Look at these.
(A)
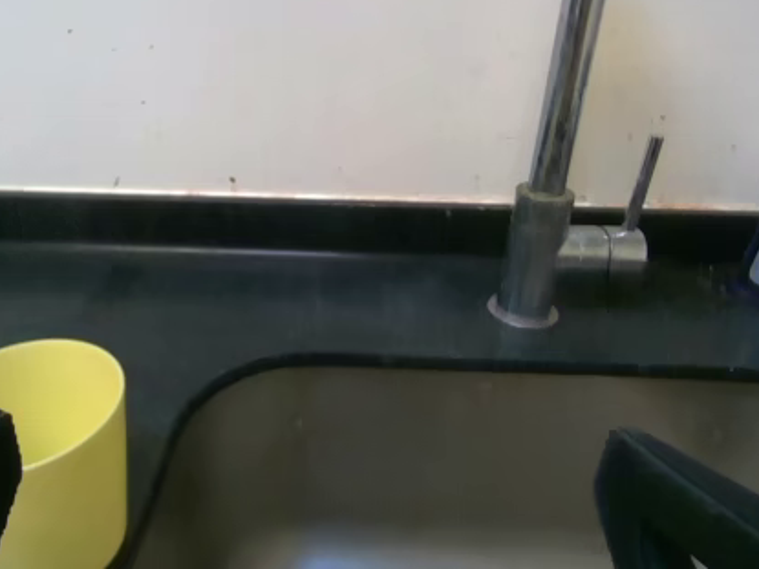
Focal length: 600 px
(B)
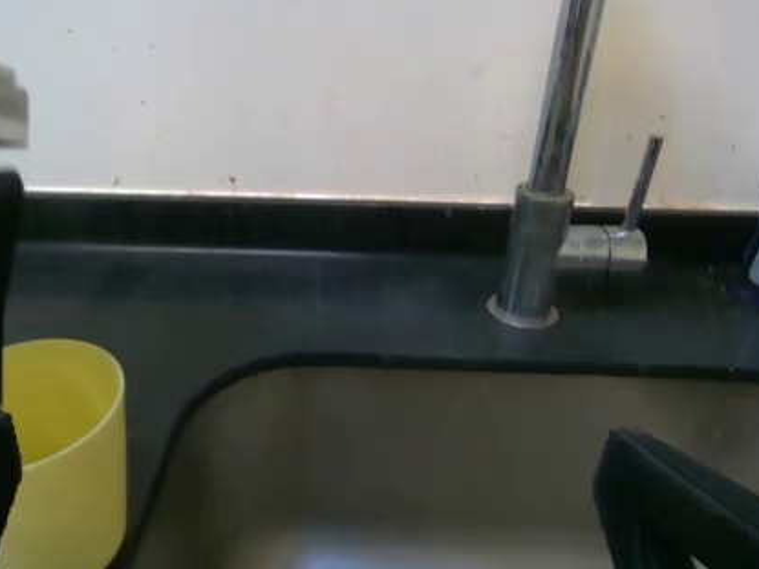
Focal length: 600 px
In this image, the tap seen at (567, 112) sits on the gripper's right.
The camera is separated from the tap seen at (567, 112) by 35.8 centimetres.
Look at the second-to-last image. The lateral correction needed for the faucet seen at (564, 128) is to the right.
